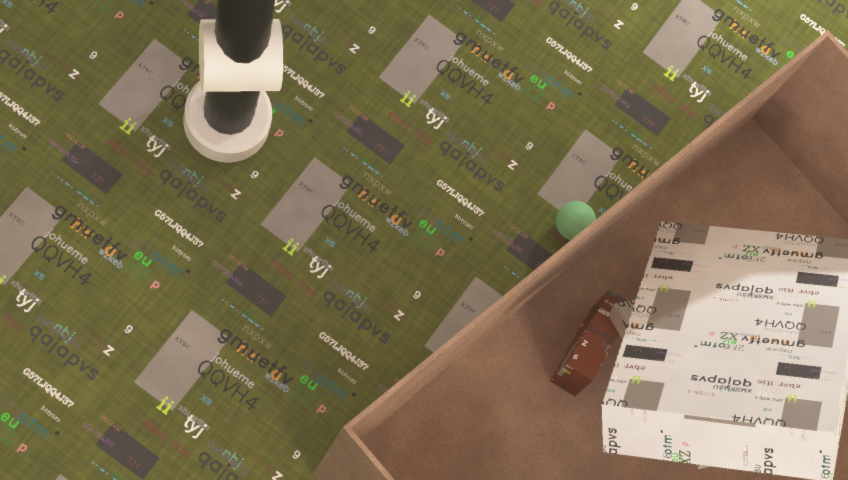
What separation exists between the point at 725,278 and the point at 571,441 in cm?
22.4

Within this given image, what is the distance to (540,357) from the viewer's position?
190.6 centimetres

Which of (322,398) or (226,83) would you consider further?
(322,398)

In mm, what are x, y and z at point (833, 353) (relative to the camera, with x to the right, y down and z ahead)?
(360, 100, 1708)

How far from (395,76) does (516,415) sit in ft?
1.203

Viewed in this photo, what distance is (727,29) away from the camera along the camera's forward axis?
2.050 metres

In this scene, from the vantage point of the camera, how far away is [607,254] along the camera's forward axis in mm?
1950

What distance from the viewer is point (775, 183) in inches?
78.90

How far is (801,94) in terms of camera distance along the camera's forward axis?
1.918 meters

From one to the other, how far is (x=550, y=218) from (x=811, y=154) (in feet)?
0.903

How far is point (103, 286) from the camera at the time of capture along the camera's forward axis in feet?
6.090

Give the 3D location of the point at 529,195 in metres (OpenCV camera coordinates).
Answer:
(0.106, -0.045, 1.957)

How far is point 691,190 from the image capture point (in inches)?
78.18

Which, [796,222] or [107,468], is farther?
[796,222]

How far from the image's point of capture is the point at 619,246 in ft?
6.412

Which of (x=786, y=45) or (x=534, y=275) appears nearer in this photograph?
(x=534, y=275)

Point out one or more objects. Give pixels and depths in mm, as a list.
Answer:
- ball (574, 219): 1916 mm

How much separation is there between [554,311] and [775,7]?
0.427 metres
